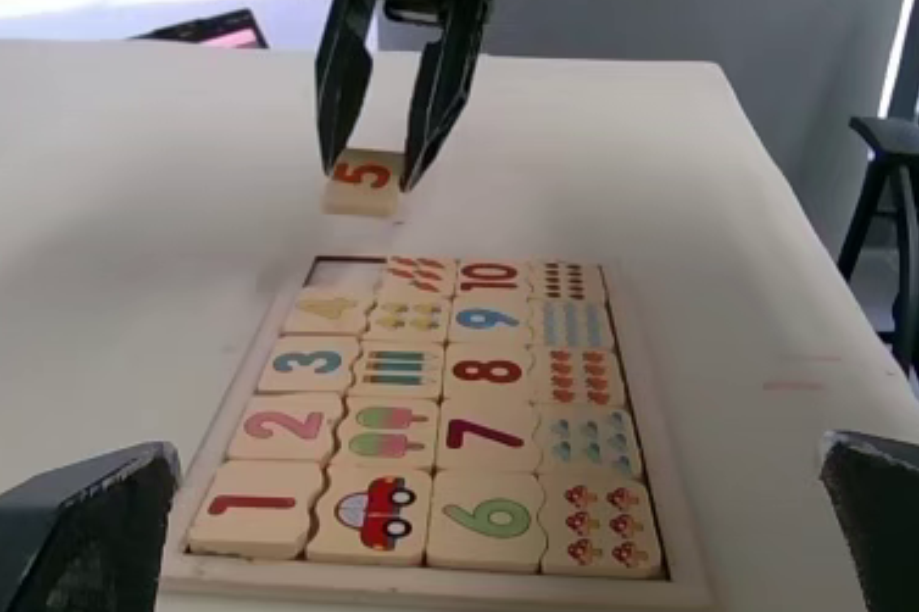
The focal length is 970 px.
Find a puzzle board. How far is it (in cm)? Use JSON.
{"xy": [437, 432], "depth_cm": 27.2}
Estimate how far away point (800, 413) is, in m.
0.29
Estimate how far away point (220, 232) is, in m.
0.41
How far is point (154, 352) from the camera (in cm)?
31.8
